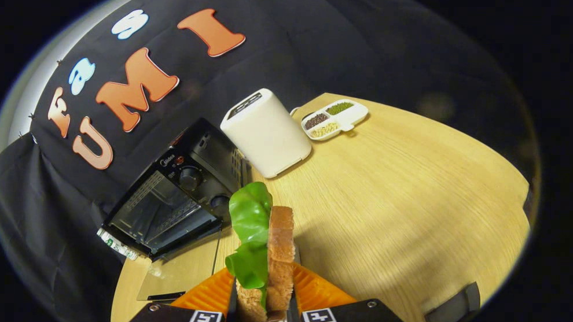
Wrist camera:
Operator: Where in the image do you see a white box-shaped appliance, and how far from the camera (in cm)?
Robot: (266, 132), 33 cm
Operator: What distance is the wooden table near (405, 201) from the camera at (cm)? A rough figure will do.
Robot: 18 cm.
